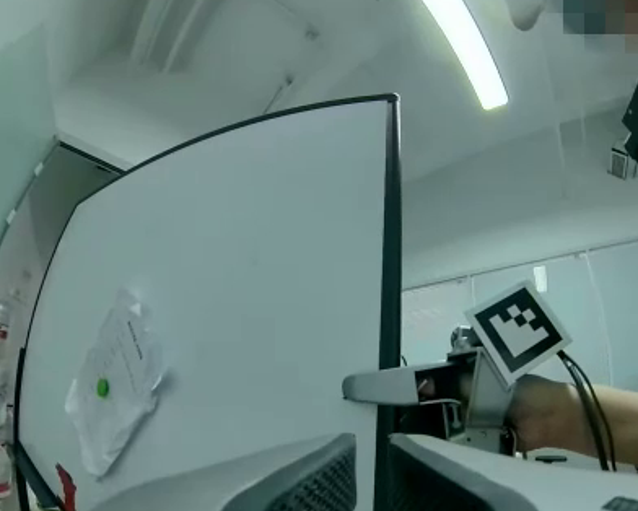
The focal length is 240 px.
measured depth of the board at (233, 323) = 26 cm
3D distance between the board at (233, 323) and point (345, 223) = 16 cm
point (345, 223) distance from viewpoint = 28 cm
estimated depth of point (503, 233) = 200 cm
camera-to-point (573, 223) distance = 150 cm
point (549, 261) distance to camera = 158 cm
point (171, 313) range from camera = 29 cm
